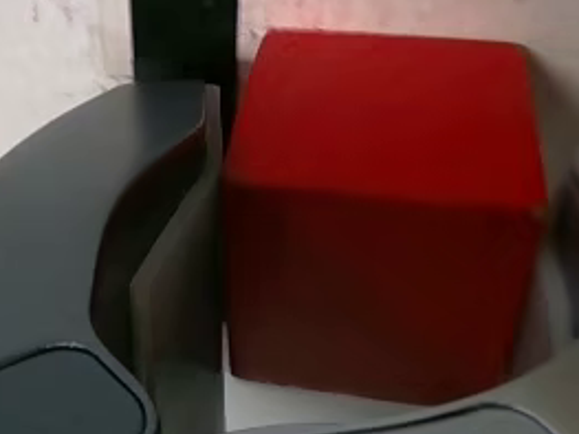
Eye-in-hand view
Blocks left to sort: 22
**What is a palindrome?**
A palindrome is a word or phrase that reads the same forwards and backwards.

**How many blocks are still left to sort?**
22 blocks

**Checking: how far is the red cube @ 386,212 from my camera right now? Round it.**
The camera is 11cm from the red cube @ 386,212.

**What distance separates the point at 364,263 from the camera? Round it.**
Roughly 11cm from the viewpoint.

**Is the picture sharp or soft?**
The picture is rather soft and slightly blurry.

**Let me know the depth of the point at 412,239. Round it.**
The depth is 11cm.

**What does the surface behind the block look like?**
It is a pale, off-white surface with some faint marks and a dark strip.

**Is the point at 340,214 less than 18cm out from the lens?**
Yes

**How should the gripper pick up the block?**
Grip it by two opposite sides.

